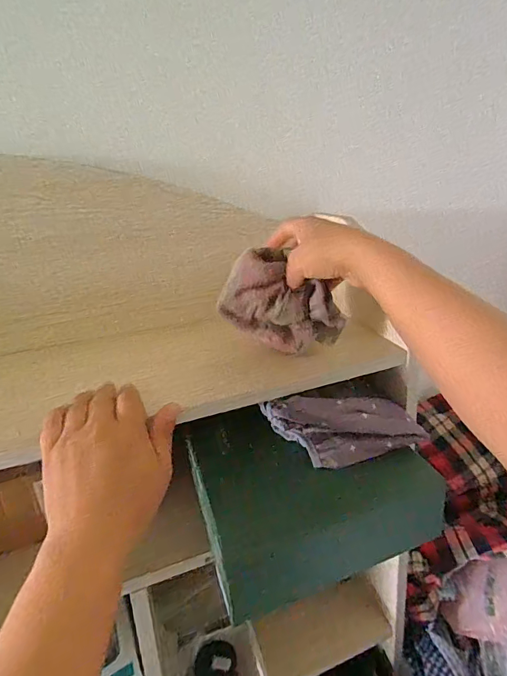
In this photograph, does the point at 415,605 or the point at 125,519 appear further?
the point at 415,605

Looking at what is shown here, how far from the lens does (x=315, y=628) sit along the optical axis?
64.3 cm

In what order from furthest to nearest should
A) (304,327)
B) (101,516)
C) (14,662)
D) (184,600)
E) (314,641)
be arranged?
(314,641) > (184,600) > (304,327) > (101,516) > (14,662)

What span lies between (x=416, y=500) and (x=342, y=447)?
1.043ft

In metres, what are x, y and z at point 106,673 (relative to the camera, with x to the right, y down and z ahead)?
(-0.158, 0.364, 0.506)

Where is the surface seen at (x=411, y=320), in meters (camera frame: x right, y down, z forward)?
(0.123, -0.014, 0.314)

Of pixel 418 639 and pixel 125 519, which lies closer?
pixel 125 519

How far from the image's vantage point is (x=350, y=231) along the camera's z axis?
352mm

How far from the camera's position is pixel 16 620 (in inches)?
10.53

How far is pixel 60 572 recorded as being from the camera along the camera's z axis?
0.28 m

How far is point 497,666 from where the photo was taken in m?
0.53

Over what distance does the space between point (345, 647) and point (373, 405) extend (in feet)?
1.37

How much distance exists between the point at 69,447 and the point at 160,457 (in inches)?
2.63

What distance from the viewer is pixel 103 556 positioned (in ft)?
0.97

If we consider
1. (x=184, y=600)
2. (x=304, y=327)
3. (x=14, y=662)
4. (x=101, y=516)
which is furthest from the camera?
(x=184, y=600)

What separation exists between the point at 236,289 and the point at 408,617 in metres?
0.53

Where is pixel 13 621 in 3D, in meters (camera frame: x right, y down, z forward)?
(-0.137, 0.162, 0.267)

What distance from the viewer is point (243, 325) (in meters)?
0.44

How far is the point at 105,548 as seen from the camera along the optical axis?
0.30m

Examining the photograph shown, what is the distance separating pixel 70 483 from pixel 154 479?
59 mm

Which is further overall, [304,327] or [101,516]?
[304,327]

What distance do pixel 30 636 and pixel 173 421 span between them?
15.2cm

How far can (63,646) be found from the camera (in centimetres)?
26.7
